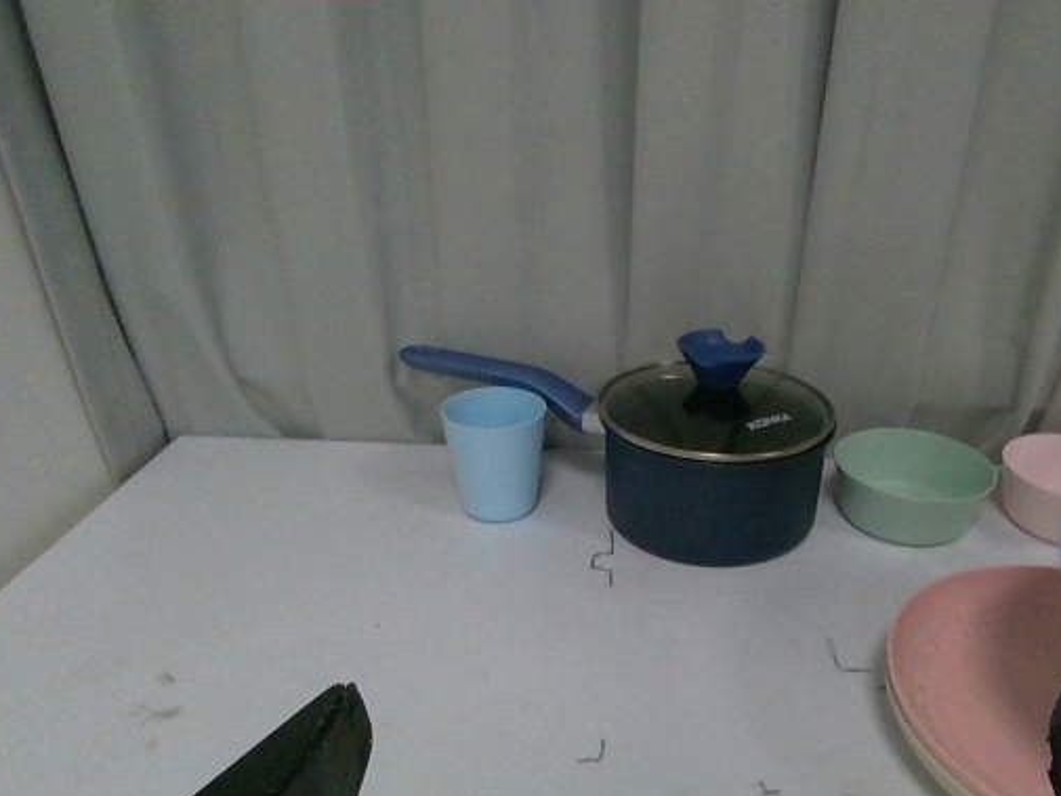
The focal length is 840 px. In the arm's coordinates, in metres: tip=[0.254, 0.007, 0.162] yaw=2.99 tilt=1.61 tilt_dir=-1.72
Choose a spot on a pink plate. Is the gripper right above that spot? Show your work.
Pink plate: pixel (984, 673)
Going straight down, the gripper lands: below the image
Error right in the image ≈ 0.212 m
Error up in the image ≈ 0.303 m
Image right, in the arm's axes = (cos(yaw), sin(yaw)) = (cos(2.99), sin(2.99)) = (-0.989, 0.151)
Image up, in the arm's axes = (-sin(yaw), cos(yaw)) = (-0.151, -0.989)
Move = error right · image right + error up · image up = 0.212 · (-0.989, 0.151) + 0.303 · (-0.151, -0.989) = (-0.255, -0.268) m
Goal = tip + move = (0.254, 0.007) + (-0.255, -0.268) = (-0.001, -0.261) m
Length of the move = √((-0.255)² + (-0.268)²) = 0.370 m
Lined up (within 0.02 m)? 0.370 ≥ 0.02, so no
